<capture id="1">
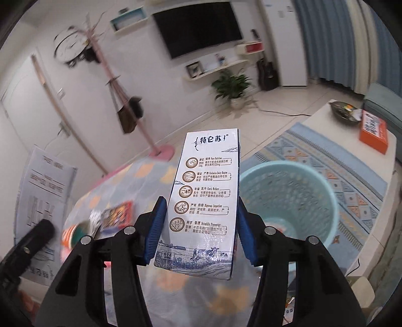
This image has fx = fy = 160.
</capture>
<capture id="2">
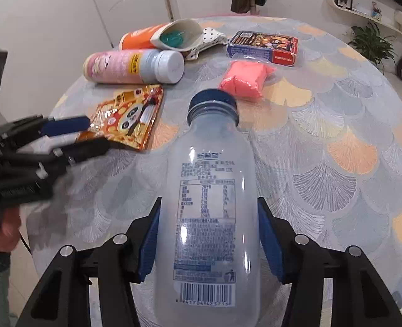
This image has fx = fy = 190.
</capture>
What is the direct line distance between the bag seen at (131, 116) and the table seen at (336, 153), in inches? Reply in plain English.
Looks like 8.1 in.
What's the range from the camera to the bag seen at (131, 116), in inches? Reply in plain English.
About 7.7 in.
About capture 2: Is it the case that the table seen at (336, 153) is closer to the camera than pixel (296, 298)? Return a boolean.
False
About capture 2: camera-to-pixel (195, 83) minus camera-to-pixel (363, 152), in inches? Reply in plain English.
It's 3.4 in deeper.
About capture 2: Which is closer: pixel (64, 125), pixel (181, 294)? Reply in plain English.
Should be pixel (181, 294).
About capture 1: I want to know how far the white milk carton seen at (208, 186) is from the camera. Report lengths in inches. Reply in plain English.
Close to 4.4 in.
